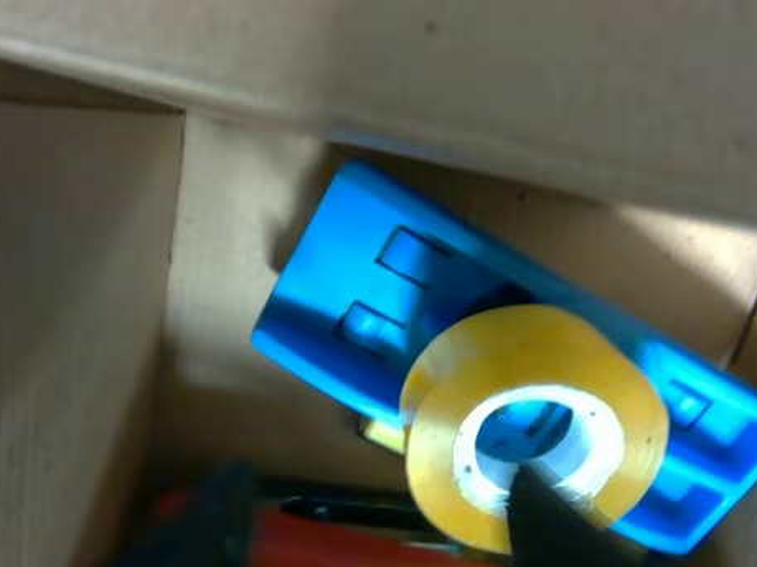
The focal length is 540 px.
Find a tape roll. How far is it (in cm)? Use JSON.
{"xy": [523, 355], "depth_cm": 10.6}
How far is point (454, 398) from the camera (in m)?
0.107
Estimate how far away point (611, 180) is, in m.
0.052
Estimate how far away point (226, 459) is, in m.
0.175
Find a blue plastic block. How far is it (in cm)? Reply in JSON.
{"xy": [394, 271], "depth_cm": 13.0}
